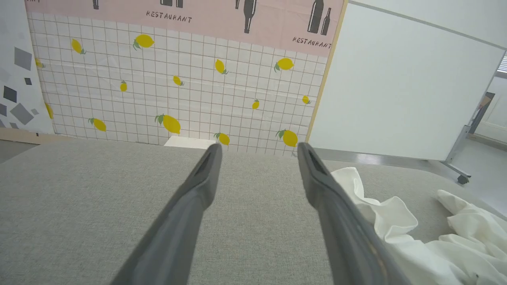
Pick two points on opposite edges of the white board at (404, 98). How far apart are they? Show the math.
Physical span ≈ 77.8 cm
Edges: (388, 154), (426, 25)
Apparent span = √((426 - 388)² + (154 - 25)²) = 134 px
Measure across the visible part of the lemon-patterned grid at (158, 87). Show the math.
Physical span ≈ 125.3 cm
Edges: (39, 72), (313, 107)
Apparent span = √((313 - 39)² + (107 - 72)²) = 276 px
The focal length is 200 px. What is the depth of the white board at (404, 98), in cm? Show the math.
Distance = focal length × physical span / apparent span = 200 × 77.8 / 134 = 116.1 cm
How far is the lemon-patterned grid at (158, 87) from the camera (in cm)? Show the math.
Distance = focal length × physical span / apparent span = 200 × 125.3 / 276 = 90.8 cm
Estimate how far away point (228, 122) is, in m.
0.97
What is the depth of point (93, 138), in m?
0.97
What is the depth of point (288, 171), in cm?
42.8
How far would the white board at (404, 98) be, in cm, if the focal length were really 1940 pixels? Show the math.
Distance = focal length × physical span / apparent span = 1940 × 77.8 / 134 = 1126.4 cm
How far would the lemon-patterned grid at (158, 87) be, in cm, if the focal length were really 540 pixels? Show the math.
Distance = focal length × physical span / apparent span = 540 × 125.3 / 276 = 245.2 cm
